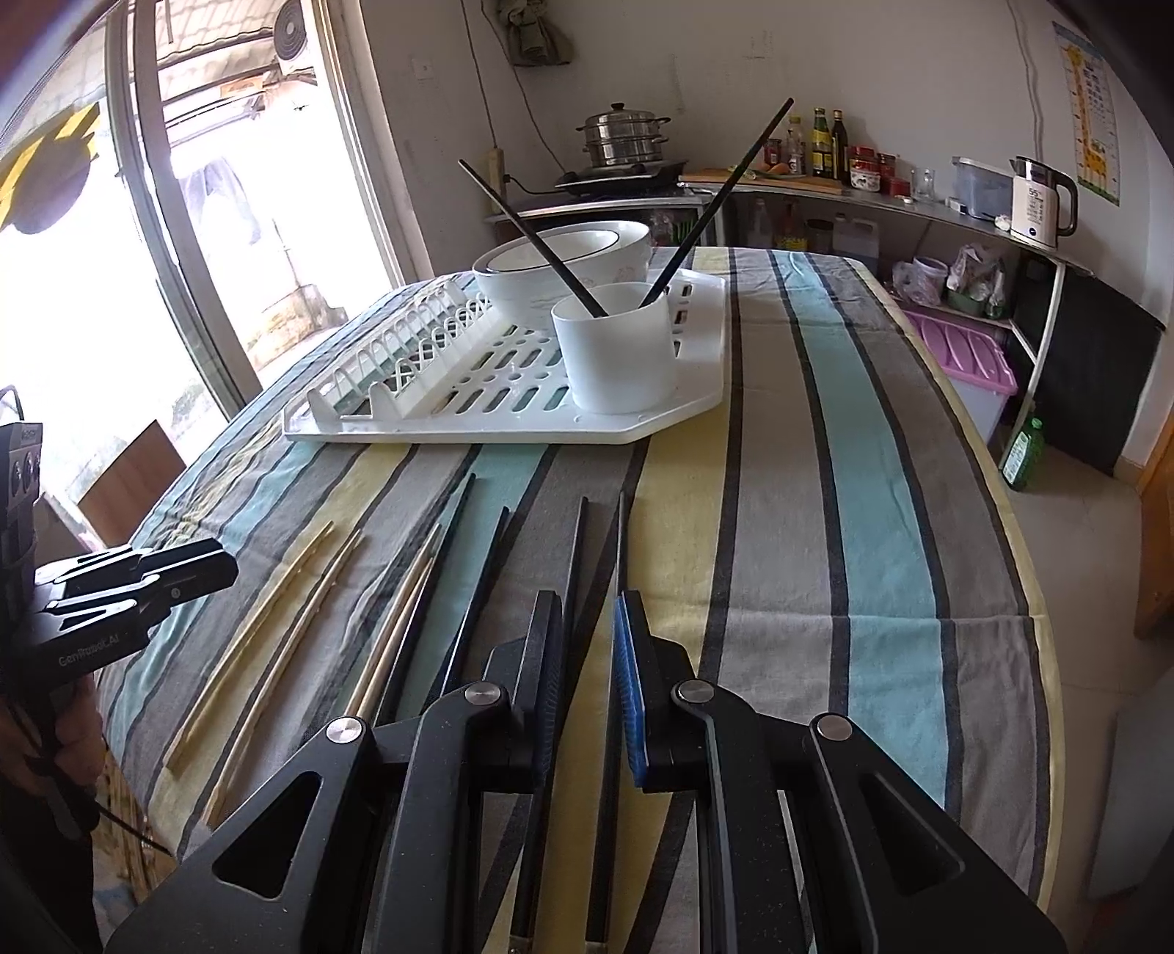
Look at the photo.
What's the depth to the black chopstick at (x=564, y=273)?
26.0 centimetres

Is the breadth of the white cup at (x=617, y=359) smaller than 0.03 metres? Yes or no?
No

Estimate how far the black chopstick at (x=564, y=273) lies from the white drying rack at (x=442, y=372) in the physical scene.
14.6 centimetres

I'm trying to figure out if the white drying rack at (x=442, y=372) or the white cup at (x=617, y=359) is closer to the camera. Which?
The white cup

